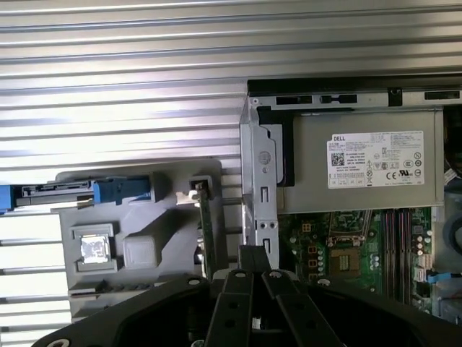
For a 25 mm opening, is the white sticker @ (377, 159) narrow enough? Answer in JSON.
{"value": false}
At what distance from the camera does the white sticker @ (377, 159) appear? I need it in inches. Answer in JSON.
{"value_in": 8.8}
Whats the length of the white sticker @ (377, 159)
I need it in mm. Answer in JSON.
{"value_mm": 77}
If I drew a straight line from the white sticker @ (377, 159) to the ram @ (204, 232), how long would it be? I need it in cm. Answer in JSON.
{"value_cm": 17.9}
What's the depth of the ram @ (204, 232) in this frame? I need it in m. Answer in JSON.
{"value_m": 0.302}
